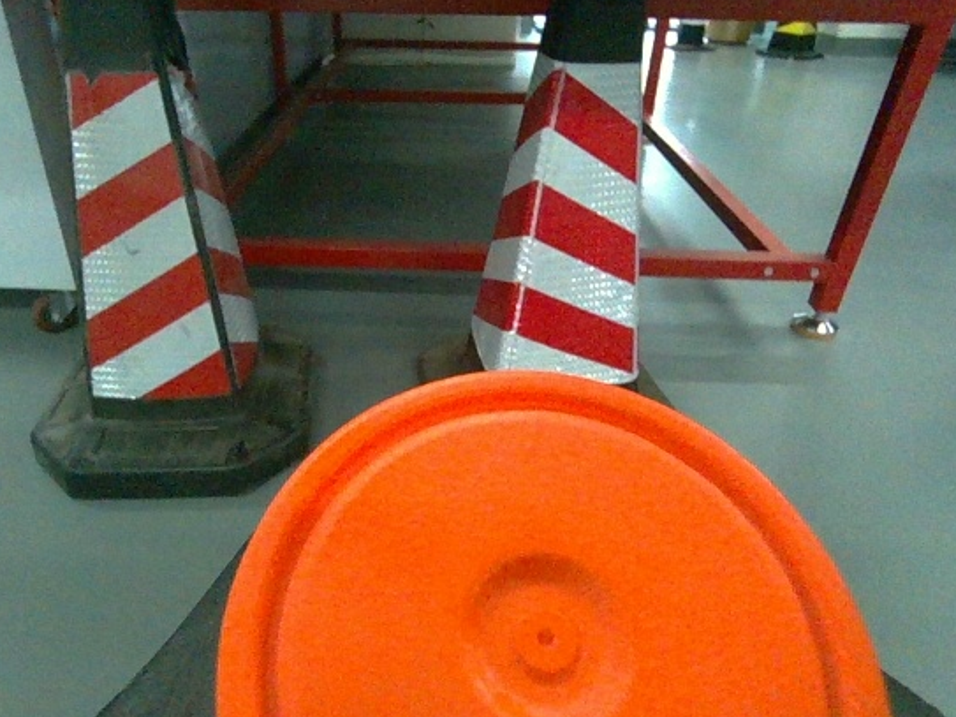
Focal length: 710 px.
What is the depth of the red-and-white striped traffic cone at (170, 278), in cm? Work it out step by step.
True span ≈ 58.5 cm
Endpoints: (170, 2), (170, 494)
Span in pixels = 494 - 2 = 492 px
Depth = focal length × true span / span in pixels = 710 × 58.5 / 492 = 84.4 cm
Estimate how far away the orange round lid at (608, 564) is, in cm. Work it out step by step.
True span ≈ 5.6 cm
Endpoints: (242, 564), (831, 564)
Span in pixels = 831 - 242 = 589 px
Depth = focal length × true span / span in pixels = 710 × 5.6 / 589 = 6.8 cm
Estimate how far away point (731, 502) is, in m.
0.068
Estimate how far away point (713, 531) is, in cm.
6.8
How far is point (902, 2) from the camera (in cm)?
99.0
